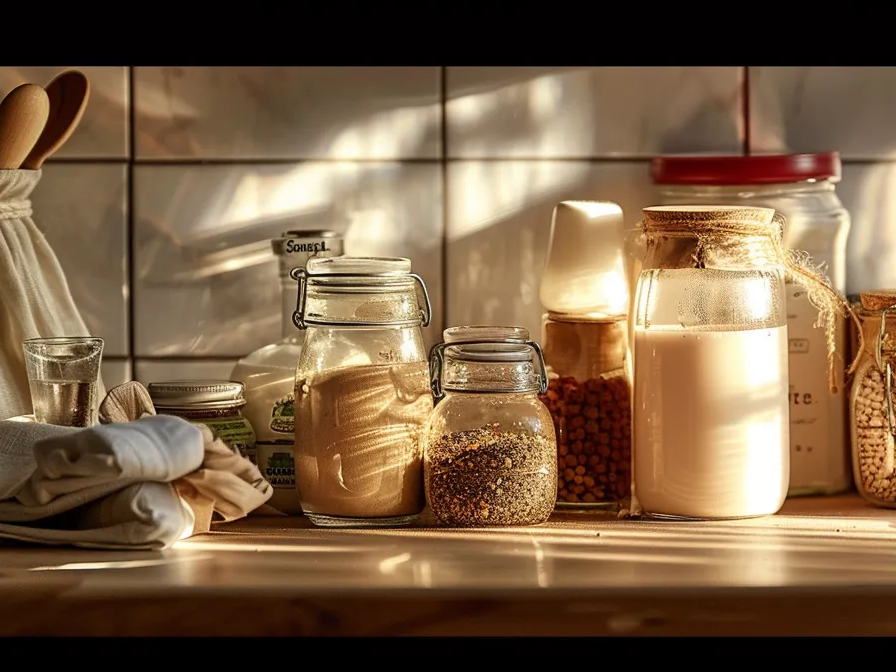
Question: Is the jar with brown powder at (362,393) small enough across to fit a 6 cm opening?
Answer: Nope

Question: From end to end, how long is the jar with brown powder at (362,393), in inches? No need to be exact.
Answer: Approximately 7 in

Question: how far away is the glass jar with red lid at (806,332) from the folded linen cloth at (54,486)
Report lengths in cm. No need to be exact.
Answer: Approximately 54 cm

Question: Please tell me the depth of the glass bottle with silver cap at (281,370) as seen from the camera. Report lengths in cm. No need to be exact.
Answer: Approximately 170 cm

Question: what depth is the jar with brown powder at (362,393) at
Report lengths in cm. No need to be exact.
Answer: Approximately 159 cm

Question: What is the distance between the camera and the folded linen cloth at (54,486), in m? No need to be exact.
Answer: Approximately 1.51 m

